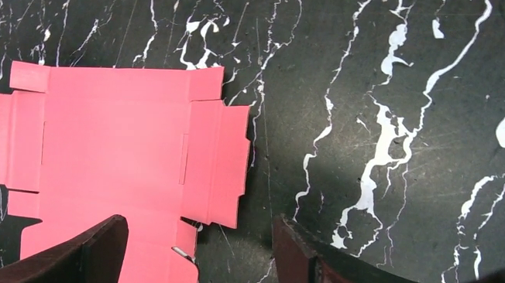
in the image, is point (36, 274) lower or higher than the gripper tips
Lower.
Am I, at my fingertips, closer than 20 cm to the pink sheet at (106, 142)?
Yes.
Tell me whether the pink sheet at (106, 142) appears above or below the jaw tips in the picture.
Above.
